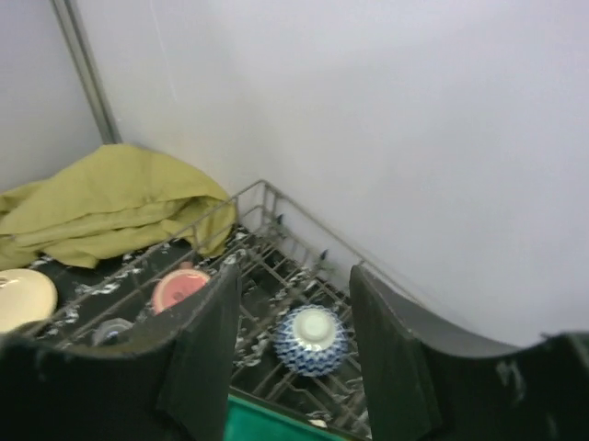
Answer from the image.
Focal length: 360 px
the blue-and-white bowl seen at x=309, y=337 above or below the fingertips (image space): below
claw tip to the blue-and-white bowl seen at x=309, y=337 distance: 0.414m
